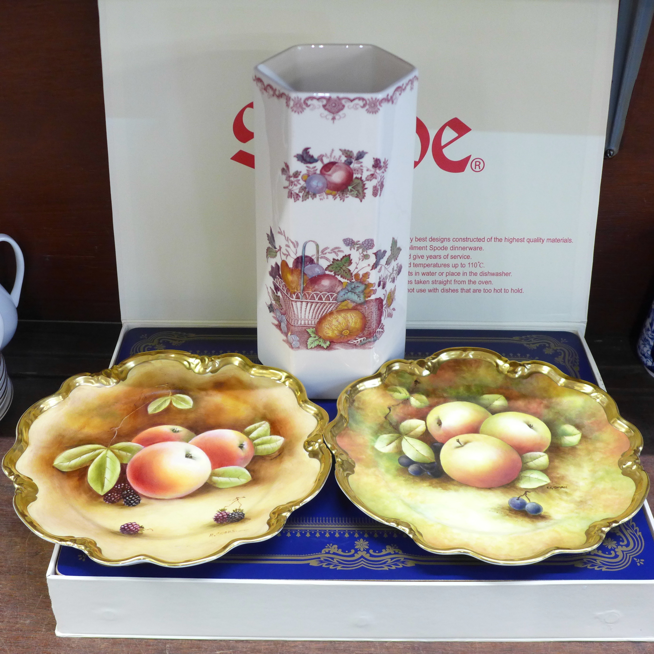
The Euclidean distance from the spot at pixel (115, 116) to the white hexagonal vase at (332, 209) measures 21.5 centimeters.
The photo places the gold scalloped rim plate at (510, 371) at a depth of 85.2 centimeters.
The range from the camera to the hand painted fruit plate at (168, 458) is 78.8 centimeters.
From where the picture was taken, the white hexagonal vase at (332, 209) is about 75.8 centimeters away.
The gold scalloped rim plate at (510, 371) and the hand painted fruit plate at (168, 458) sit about 27.2 centimeters from each other.
